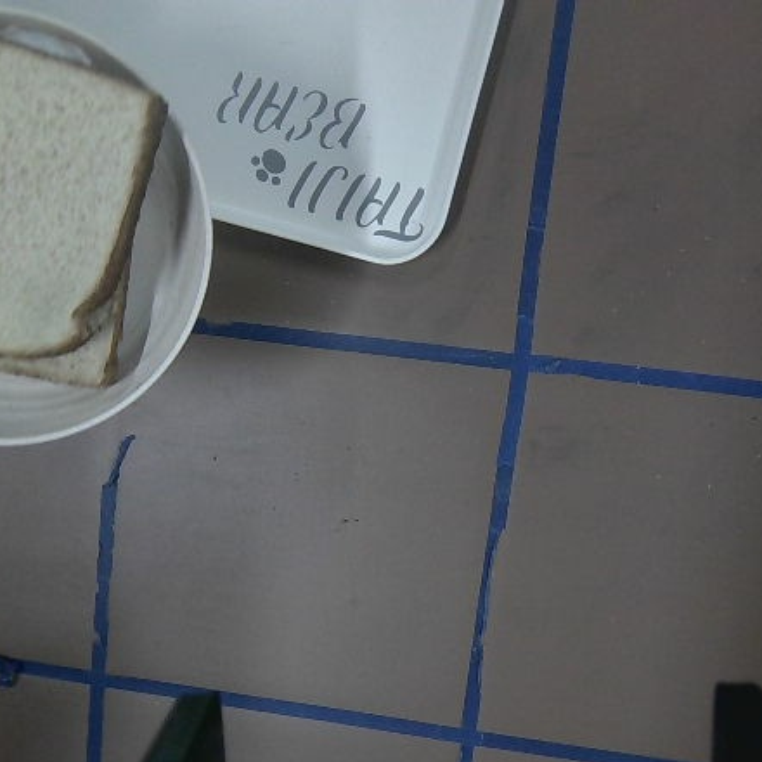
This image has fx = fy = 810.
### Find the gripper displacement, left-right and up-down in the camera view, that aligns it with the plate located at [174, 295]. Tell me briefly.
Approximately 120 mm to the left and 89 mm up.

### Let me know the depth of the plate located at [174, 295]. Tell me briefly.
Looks like 376 mm.

